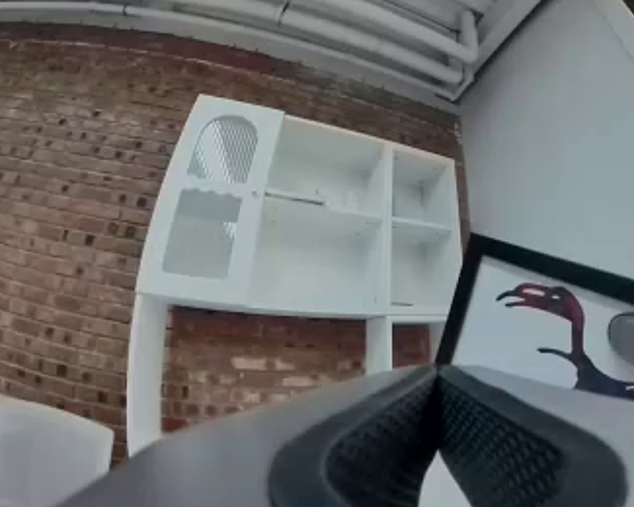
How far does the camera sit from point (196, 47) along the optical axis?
139.9cm

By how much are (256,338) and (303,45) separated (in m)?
1.365

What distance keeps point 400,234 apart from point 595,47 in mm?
1153

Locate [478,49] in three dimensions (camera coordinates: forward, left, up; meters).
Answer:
(1.252, -0.818, 1.170)

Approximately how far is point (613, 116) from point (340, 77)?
1389 millimetres

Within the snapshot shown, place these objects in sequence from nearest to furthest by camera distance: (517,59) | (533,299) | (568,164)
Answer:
(533,299) < (568,164) < (517,59)

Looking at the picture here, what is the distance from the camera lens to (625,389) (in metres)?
0.101

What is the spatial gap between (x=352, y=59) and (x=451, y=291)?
4.198 ft

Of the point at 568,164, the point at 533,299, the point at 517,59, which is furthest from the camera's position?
the point at 517,59

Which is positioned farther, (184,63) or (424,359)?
(184,63)

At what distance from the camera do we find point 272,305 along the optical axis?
2.842 ft

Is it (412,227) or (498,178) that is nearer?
(412,227)

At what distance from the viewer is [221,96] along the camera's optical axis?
1.351 m

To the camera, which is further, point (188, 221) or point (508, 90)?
point (508, 90)

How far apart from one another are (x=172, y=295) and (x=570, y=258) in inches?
50.18

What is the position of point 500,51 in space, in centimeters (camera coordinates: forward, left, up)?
(126.1, -98.0, 121.7)

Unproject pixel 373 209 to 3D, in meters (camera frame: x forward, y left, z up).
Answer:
(1.073, -0.201, 0.161)

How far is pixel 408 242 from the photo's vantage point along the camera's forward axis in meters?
1.194

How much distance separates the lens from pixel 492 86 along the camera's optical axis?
4.344ft

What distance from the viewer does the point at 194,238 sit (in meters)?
0.862

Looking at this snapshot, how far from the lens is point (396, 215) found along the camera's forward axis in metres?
1.265

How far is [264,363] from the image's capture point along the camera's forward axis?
43.38 inches

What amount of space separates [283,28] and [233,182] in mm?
960
